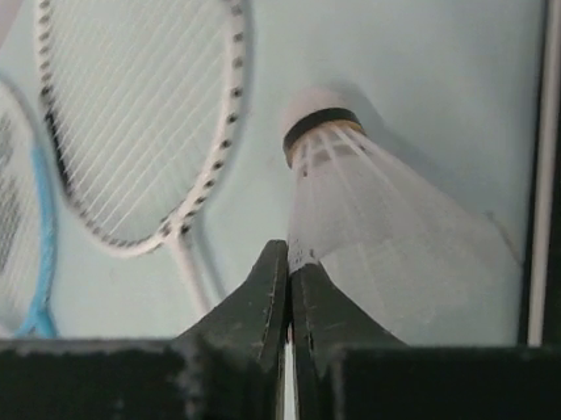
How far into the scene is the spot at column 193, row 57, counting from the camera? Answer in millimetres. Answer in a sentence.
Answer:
Along the camera's viewing axis, the spot at column 193, row 57 is 246mm out.
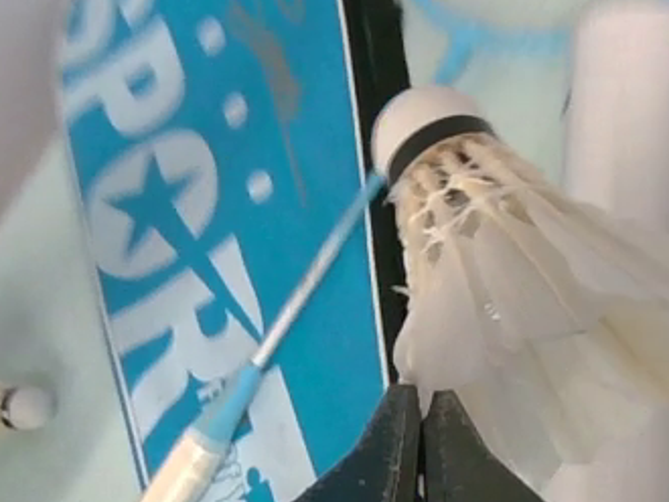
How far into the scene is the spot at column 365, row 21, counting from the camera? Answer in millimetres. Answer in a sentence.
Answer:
Along the camera's viewing axis, the spot at column 365, row 21 is 475mm out.
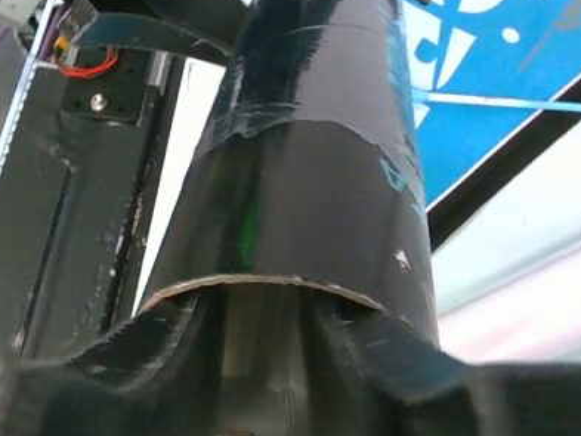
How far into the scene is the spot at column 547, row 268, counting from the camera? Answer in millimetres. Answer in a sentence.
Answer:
Along the camera's viewing axis, the spot at column 547, row 268 is 437mm out.
